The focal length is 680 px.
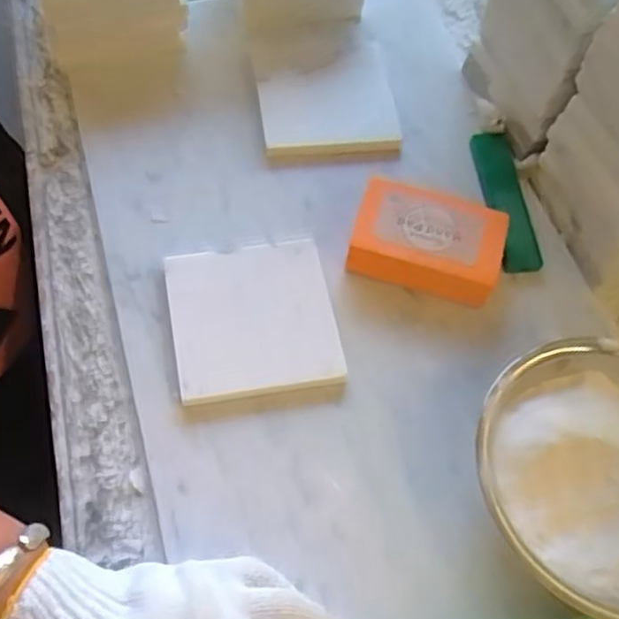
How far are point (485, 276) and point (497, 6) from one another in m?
0.205

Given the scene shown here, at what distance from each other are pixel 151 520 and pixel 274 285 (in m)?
0.162

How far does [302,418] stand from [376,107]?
0.249 m

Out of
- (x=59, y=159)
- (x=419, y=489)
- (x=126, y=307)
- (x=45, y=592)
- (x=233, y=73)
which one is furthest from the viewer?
(x=233, y=73)

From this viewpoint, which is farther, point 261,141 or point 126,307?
point 261,141

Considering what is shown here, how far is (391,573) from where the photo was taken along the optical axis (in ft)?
1.223

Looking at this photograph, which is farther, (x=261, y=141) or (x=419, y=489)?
(x=261, y=141)

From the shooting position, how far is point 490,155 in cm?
50.8

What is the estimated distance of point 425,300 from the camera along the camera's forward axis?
458 millimetres

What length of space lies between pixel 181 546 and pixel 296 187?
254 mm

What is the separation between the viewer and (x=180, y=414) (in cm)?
40.3

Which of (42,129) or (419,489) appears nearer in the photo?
(419,489)

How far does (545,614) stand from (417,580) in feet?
0.215

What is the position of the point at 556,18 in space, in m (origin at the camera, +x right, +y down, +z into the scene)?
(0.149, -0.176, 0.430)

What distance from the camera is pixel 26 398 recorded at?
0.492 m

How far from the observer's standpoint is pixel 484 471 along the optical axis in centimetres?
37.0

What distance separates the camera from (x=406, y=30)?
573mm

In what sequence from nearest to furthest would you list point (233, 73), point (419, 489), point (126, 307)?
point (419, 489), point (126, 307), point (233, 73)

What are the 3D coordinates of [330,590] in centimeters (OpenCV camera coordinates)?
(1.1, 15.1, 36.8)

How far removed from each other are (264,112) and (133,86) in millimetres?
125

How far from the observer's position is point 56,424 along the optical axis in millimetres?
412

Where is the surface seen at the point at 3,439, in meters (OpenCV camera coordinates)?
(-0.224, 0.095, 0.483)

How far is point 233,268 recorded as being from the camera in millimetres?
440
